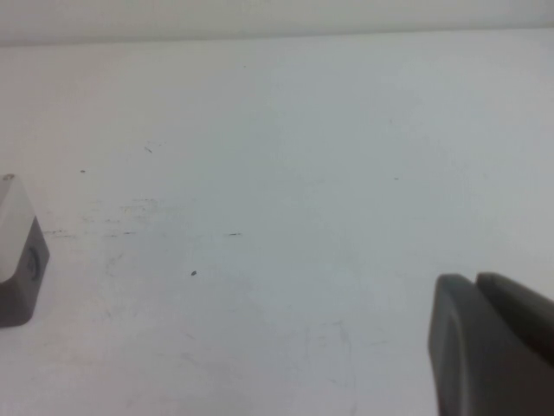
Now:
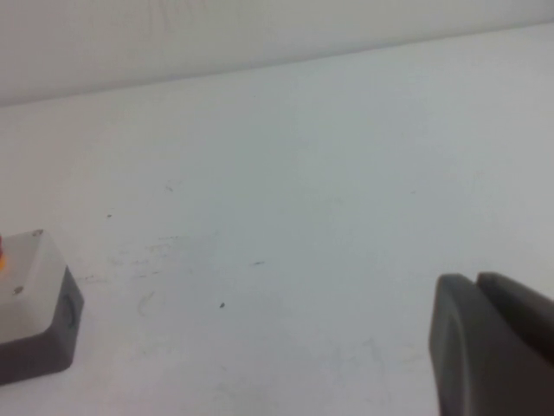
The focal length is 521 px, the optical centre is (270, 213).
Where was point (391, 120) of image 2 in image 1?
[381, 107]
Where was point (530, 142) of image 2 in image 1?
[515, 144]
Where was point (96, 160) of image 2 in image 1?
[74, 113]
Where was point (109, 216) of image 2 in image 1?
[83, 171]
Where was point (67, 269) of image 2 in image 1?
[35, 220]
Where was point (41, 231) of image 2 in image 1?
[13, 176]
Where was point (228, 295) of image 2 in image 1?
[201, 264]
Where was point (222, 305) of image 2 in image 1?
[194, 273]
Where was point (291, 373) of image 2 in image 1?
[257, 348]
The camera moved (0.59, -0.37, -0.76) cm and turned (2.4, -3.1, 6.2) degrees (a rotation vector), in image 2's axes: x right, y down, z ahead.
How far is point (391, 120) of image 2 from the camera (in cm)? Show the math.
In image 1: (381, 107)
Lens distortion: small
With the camera's turn undone = (381, 107) rotated by (-2.4, 3.1, -6.2) degrees = (399, 115)
Shift in x = 399 − 391 = 8 px, too small to triangulate
Estimated depth ≈ 54.1 cm
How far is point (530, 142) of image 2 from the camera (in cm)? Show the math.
In image 1: (515, 144)
Lens distortion: small
With the camera's turn undone = (515, 144) rotated by (-2.4, 3.1, -6.2) degrees = (541, 136)
Shift in x = 541 − 530 = 11 px
Pixels from centre = 541 − 270 = 271 px
Depth = (focal length × move right − pixels from centre × move ahead) / shift = (521 × 0.59 − 271 × (-0.76)) / 11 = (307.39 − (-205.96)) / 11 = 513.35 / 11 = 46.7 cm
